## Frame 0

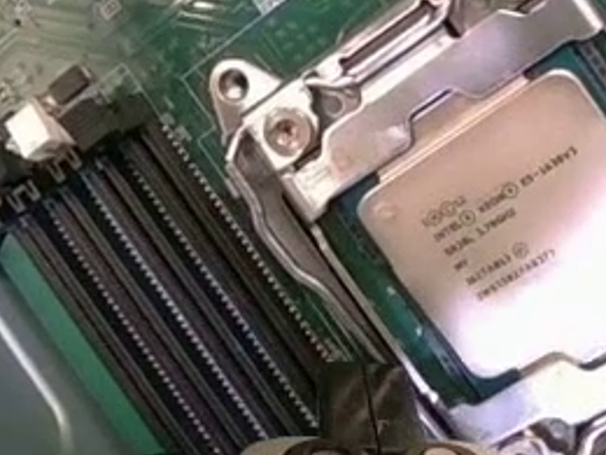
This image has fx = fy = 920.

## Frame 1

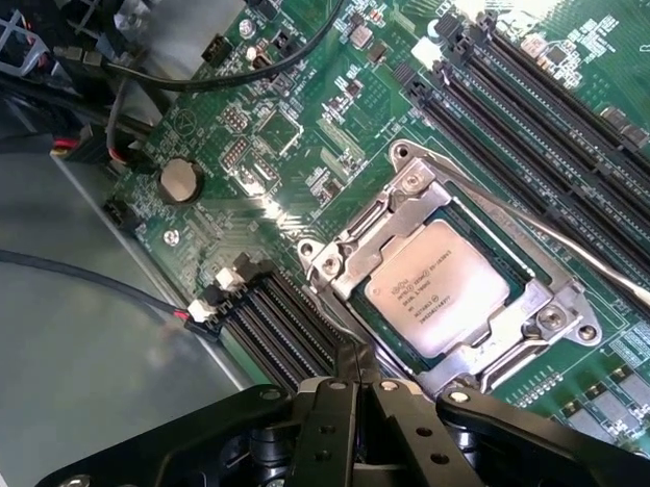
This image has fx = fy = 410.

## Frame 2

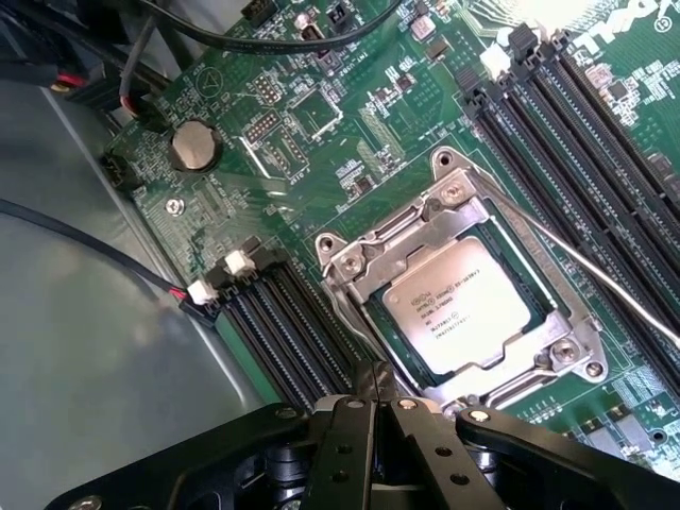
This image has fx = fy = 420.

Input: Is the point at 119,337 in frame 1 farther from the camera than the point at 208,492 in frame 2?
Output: yes
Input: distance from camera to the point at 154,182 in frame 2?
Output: 7.2 inches
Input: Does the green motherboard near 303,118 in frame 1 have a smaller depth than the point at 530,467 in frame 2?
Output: no
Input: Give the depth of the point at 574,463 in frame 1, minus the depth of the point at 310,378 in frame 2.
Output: -3.8 inches
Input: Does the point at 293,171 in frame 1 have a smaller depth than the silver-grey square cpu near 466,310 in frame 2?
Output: no
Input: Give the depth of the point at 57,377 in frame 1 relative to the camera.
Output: 5.0 inches
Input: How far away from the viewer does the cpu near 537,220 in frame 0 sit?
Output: 5.8 inches
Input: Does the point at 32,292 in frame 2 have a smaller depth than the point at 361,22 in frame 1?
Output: yes
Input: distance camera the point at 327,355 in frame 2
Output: 6.7 inches
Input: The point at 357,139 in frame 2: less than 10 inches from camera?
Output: yes
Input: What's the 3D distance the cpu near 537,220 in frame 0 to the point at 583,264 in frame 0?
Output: 0.4 inches
